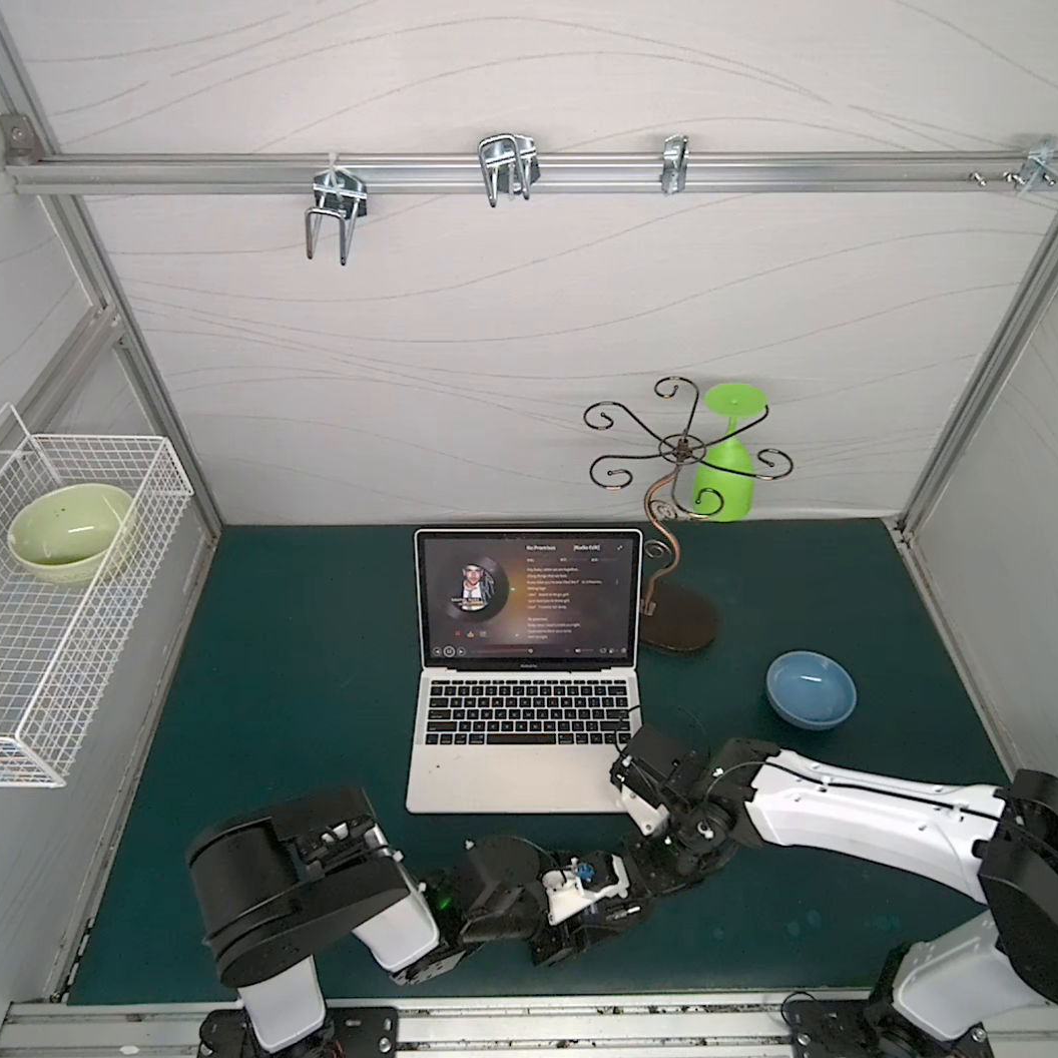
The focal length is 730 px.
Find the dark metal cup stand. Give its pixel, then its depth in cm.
(682, 620), 109.9 cm
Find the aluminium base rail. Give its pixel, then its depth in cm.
(546, 1045), 76.4 cm
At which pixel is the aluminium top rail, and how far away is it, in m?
(25, 169), 0.780 m
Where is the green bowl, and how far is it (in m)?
(61, 533), 0.746 m
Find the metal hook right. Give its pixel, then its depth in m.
(1043, 147), 0.780 m
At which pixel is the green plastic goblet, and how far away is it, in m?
(723, 483), 0.976 m
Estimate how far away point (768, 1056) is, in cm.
75.1
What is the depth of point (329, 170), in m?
0.791
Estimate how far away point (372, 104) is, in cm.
79.4
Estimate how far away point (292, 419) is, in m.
1.112
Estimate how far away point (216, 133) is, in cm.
81.2
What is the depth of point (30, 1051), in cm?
76.1
